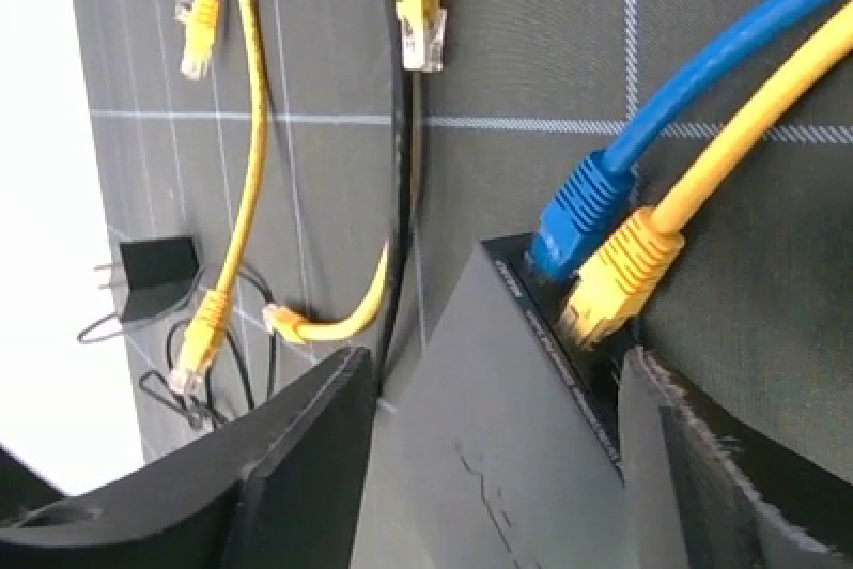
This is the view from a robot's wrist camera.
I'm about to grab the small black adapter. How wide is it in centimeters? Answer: 4.2 cm
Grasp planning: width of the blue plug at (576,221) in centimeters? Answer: 1.4 cm
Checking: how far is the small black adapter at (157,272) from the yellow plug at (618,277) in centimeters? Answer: 41.7 cm
